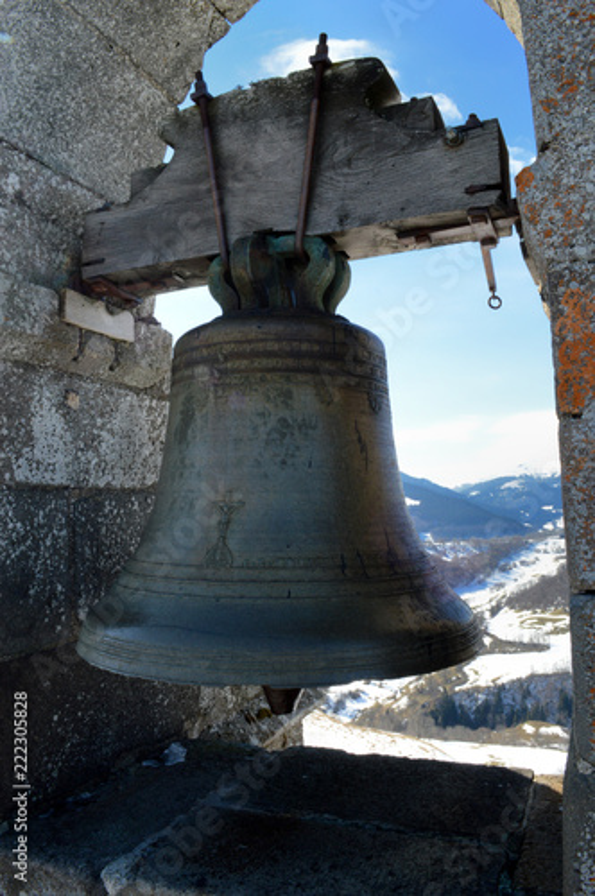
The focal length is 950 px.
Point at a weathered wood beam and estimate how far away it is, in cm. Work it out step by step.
Position in the image: (262, 178)
Edge pixels: (86, 221), (502, 142)
Size in pixels = √((502 − 86)² + (221 − 142)²) = 423 px
Actual size ≈ 80.2 cm
Depth = focal length × actual size ÷ size in pixels = 950 × 80.2 ÷ 423 = 180.1 cm
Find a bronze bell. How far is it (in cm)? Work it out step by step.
Position in the image: (280, 504)
Edge pixels: (276, 687), (284, 239)
Size in pixels = √((284 − 276)² + (687 − 239)²) = 448 px
Actual size ≈ 78.8 cm
Depth = focal length × actual size ÷ size in pixels = 950 × 78.8 ÷ 448 = 167.1 cm
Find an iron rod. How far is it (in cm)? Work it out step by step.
Position in the image: (310, 142)
Edge pixels: (298, 257), (323, 34)
Size in pixels = √((323 − 298)² + (257 − 34)²) = 224 px
Actual size ≈ 41.5 cm
Depth = focal length × actual size ÷ size in pixels = 950 × 41.5 ÷ 224 = 176.0 cm
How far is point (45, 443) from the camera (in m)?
1.969
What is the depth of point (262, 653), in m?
1.488
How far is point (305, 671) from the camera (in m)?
1.476
